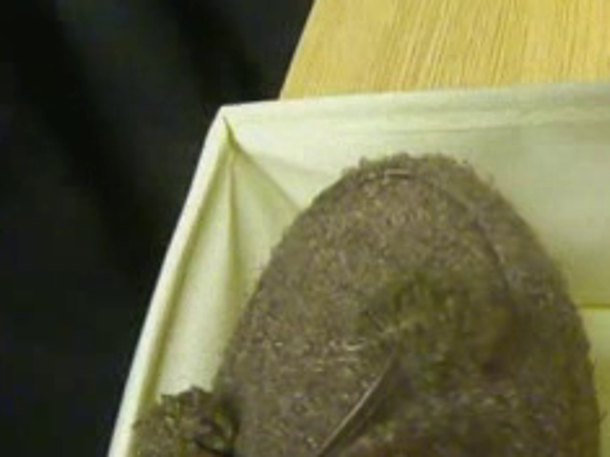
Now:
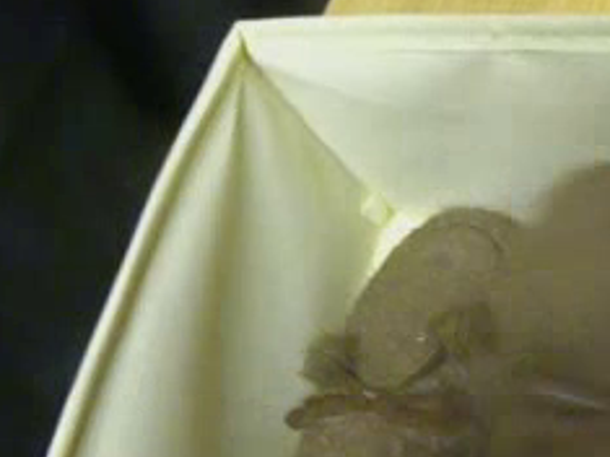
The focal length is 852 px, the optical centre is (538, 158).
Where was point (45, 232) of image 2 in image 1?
[12, 313]
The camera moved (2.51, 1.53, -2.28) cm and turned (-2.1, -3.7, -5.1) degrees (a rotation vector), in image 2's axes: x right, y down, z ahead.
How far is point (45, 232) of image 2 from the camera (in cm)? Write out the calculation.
Match in image 1: (12, 313)
Lens distortion: too large to triangulate
Depth by eye ~ 71.5 cm
